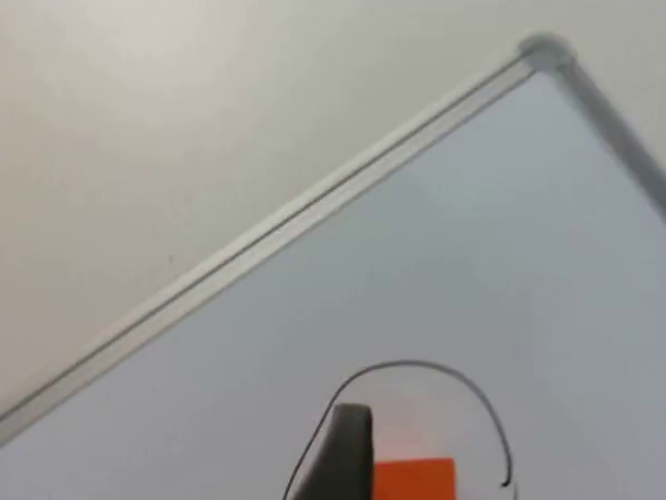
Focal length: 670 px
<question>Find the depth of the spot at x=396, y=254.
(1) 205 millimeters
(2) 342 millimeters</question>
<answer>(2)</answer>
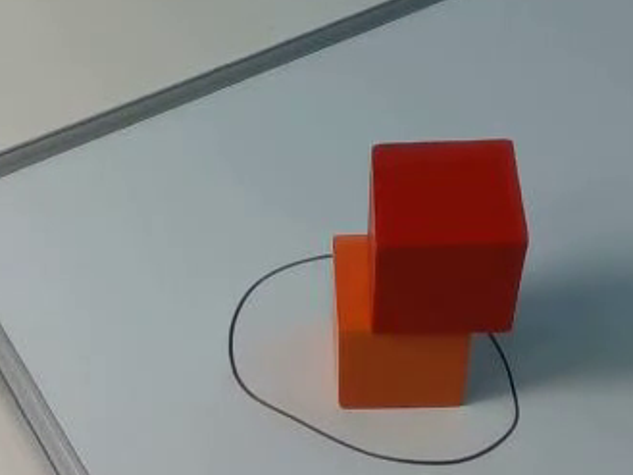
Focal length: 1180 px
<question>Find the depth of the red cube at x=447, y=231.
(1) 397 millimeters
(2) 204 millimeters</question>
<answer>(1)</answer>
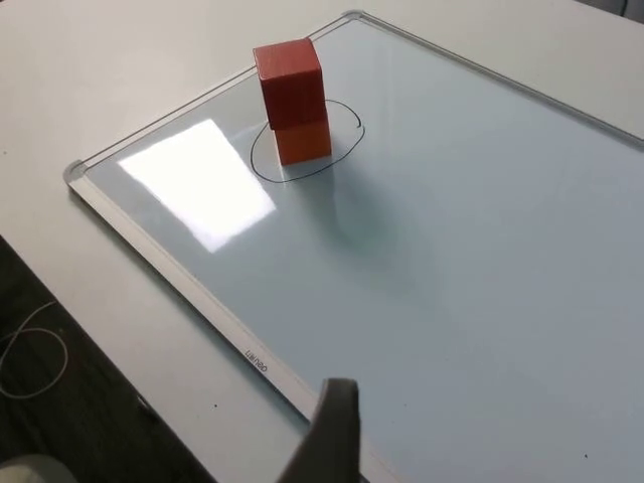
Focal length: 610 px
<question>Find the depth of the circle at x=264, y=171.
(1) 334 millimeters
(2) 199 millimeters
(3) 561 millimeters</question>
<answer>(3)</answer>
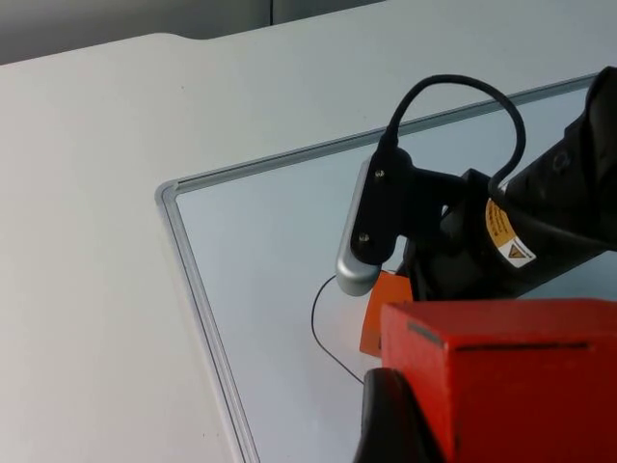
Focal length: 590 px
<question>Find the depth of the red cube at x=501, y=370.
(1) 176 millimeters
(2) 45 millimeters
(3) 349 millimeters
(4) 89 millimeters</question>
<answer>(4)</answer>
